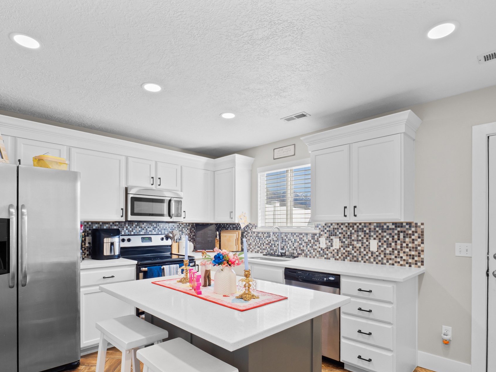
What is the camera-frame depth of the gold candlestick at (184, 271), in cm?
198.1
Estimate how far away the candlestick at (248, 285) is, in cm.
149.0
